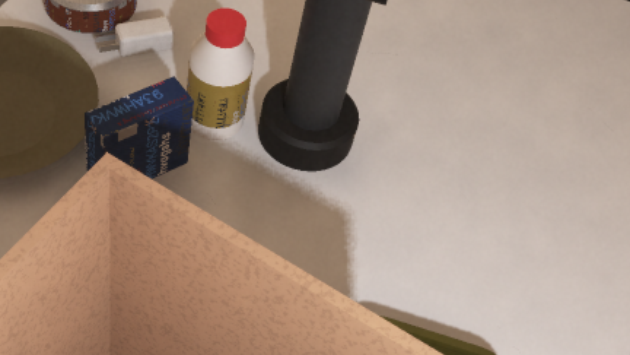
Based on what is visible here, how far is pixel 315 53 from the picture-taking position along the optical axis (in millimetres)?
677

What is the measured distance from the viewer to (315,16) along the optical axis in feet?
2.146

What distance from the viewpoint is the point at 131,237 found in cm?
48.7

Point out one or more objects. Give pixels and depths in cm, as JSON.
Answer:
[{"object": "charger", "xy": [139, 37], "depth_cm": 78.9}, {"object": "bottle", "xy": [220, 75], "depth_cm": 70.3}]

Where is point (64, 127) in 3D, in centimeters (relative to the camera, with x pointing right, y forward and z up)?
(-20.0, 73.0, 4.0)

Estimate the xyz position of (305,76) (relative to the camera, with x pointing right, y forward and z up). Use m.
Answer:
(-0.007, 0.698, 0.075)

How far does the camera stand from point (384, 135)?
0.796 metres

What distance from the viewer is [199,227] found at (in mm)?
445

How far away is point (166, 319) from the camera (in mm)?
529

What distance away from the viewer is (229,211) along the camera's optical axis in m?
0.721

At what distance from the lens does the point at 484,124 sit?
0.822 metres
